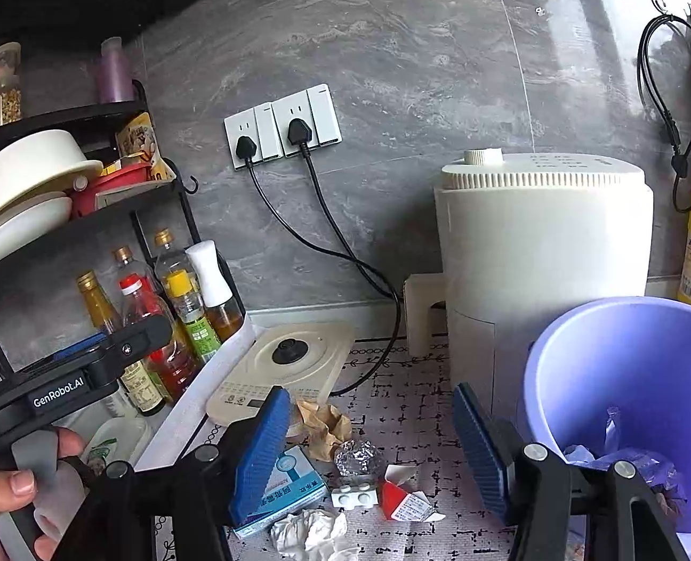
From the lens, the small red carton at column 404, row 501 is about 23 cm away.
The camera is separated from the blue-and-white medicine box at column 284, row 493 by 26 cm.
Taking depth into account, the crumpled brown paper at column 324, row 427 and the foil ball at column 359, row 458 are 5 cm apart.
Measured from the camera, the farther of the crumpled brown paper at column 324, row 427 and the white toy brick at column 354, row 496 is the crumpled brown paper.
